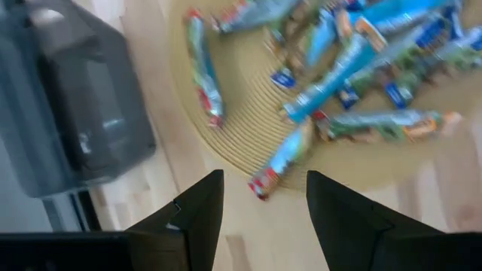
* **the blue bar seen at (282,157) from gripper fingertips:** 16.9 centimeters
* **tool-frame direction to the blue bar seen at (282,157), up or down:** down
